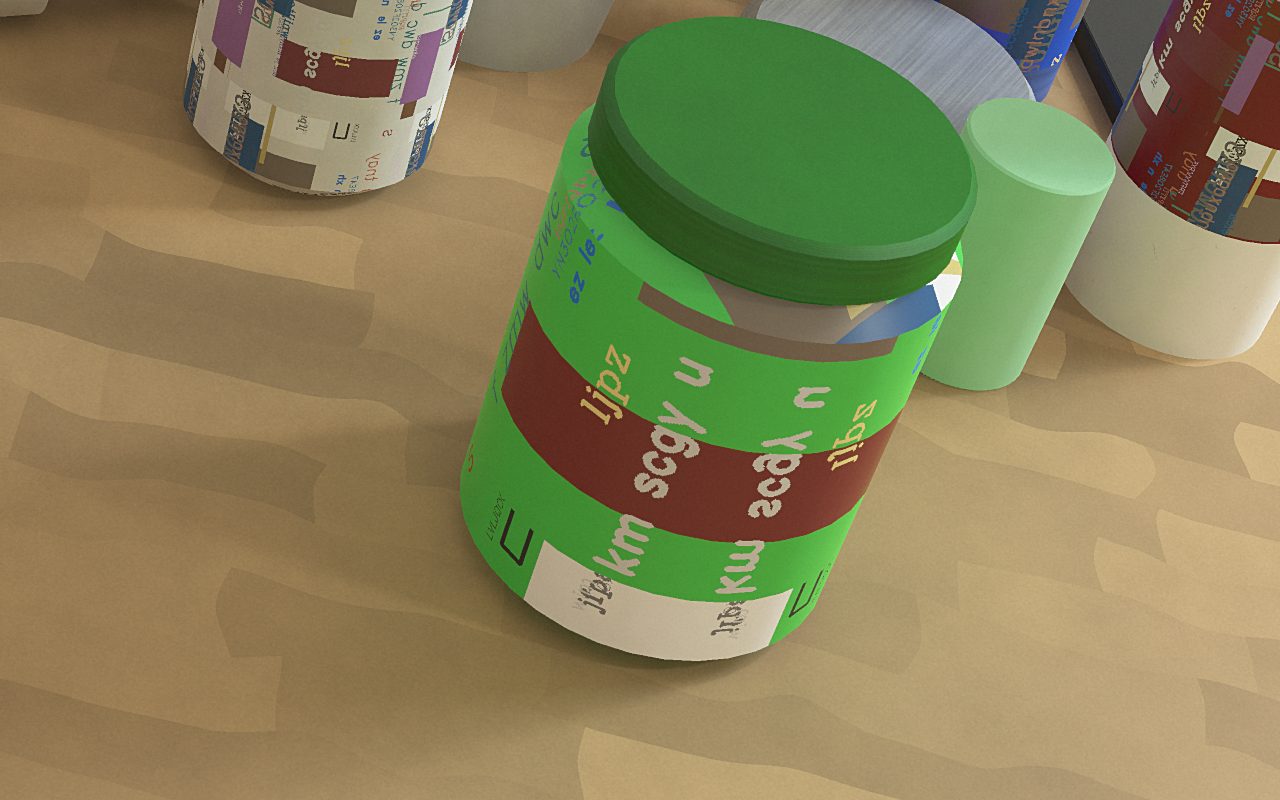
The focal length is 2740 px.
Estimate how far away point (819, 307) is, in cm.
52.4
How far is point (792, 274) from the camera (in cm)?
51.6
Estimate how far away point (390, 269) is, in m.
0.661
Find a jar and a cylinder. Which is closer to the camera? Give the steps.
Jar: at (715, 336), depth ~ 52.3 cm
Cylinder: at (1017, 236), depth ~ 65.6 cm
Compare the depths: 52.3 < 65.6
Closer: jar
